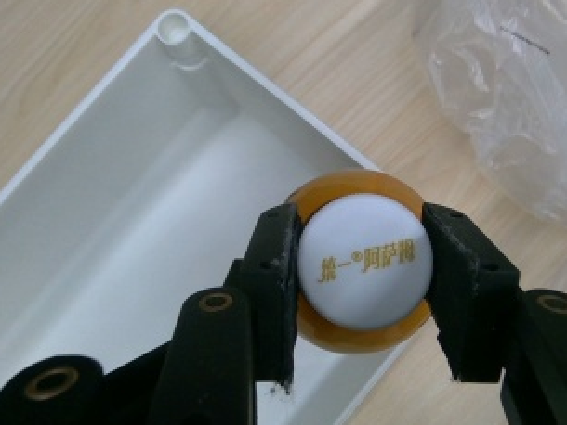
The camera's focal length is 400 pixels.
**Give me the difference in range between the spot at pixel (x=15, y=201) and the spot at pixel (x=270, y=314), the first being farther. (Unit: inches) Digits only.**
5.7

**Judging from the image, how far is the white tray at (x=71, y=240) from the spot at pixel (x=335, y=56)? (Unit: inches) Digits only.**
8.5

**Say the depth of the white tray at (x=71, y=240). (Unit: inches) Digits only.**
10.9

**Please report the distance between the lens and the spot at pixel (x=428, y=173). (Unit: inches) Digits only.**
10.3

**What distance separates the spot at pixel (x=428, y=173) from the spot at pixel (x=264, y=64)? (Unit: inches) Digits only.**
5.4

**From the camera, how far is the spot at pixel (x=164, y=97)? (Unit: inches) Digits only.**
9.8

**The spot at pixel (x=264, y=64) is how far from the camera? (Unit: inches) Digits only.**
11.3

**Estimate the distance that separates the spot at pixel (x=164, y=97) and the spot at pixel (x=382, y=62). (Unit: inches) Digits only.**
5.7

